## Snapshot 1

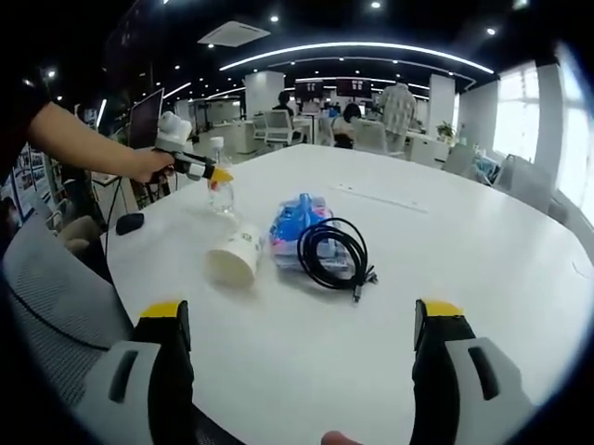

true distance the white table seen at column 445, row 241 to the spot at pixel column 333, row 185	35.9 centimetres
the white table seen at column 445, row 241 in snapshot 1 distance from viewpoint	34.1 centimetres
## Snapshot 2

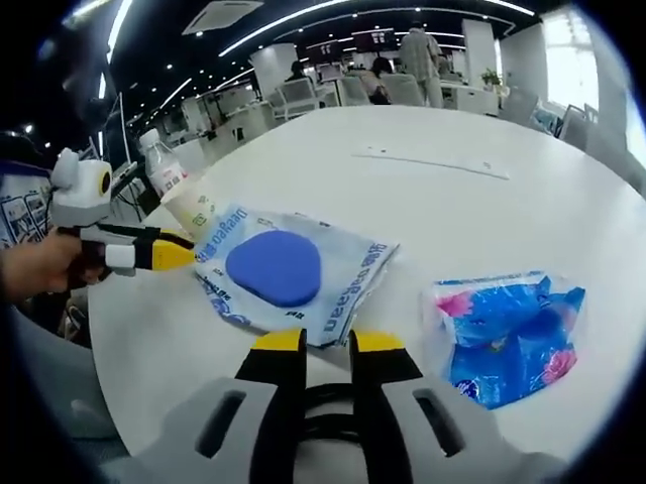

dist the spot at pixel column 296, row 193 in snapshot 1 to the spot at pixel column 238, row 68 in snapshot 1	635.1 centimetres
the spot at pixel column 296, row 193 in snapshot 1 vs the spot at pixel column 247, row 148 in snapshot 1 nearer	the spot at pixel column 296, row 193 in snapshot 1
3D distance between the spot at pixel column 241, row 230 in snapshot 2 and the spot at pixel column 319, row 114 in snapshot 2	75.0 centimetres
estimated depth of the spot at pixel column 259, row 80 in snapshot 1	463.9 centimetres
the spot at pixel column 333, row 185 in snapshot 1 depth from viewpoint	58.4 centimetres
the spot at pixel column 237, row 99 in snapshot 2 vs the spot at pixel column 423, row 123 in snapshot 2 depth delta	385.8 centimetres
